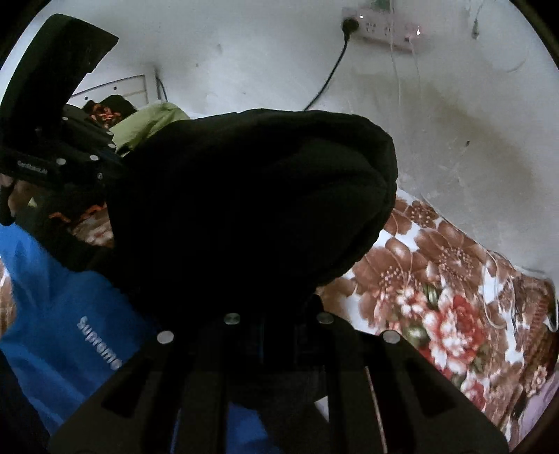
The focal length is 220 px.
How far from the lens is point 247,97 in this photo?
0.567m

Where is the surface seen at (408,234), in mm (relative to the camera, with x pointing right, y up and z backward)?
(272, -16, -395)

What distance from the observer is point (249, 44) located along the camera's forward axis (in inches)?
17.95

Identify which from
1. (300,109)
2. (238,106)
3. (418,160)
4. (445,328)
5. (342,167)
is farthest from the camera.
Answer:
(238,106)

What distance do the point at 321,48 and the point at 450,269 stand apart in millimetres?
579

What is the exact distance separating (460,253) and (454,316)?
0.139 metres

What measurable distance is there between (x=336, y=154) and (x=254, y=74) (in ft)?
1.949

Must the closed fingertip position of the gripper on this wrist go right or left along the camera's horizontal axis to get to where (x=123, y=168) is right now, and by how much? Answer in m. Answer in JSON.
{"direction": "left", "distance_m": 0.108}

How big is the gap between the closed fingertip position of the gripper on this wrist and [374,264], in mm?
298

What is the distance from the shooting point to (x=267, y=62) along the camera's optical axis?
46.9 cm

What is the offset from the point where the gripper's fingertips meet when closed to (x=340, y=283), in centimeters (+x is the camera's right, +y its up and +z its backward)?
(10.2, -6.0, -21.9)

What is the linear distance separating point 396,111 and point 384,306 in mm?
403

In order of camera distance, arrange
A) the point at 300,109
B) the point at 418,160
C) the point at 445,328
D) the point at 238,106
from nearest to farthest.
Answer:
the point at 445,328
the point at 418,160
the point at 300,109
the point at 238,106

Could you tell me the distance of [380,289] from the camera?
338mm

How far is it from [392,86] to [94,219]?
0.722m

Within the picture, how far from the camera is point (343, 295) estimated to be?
33.3 centimetres

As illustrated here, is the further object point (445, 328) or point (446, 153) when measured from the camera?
point (446, 153)

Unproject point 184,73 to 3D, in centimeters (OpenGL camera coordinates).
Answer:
(-38.0, 61.5, -63.9)

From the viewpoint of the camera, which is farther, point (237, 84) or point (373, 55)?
point (237, 84)

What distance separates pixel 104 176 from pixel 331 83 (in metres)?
0.502

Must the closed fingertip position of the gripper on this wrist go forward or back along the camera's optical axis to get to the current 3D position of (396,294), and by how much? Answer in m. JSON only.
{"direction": "forward", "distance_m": 0.201}

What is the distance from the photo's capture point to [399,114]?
375mm

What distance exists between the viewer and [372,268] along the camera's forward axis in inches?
14.36

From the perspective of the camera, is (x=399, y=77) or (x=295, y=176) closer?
(x=295, y=176)

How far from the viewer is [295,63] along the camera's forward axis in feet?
1.419

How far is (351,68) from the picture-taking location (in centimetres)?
37.2

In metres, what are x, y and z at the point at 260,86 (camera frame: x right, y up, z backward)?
(-0.054, 0.405, -0.524)
